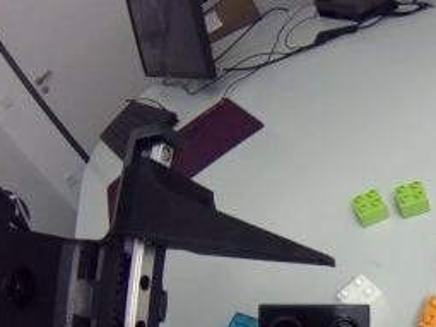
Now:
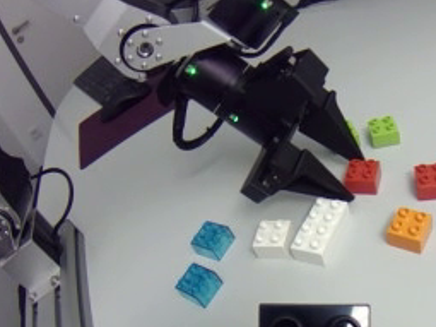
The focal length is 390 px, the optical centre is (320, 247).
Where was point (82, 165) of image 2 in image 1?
hidden
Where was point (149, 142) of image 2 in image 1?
hidden
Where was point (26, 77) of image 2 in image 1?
[55, 127]
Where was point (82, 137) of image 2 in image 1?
[111, 203]
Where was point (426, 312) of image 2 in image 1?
out of view
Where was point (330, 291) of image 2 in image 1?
out of view
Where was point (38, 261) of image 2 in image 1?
out of view
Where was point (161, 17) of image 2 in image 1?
moved
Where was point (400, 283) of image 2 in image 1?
out of view
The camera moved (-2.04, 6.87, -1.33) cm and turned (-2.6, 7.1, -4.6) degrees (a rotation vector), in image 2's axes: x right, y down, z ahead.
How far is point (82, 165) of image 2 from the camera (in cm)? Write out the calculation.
Match in image 1: hidden, so can't triangulate
Depth ≈ 60.7 cm
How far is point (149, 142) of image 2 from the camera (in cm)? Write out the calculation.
Match in image 1: hidden, so can't triangulate
Depth ≈ 57.7 cm
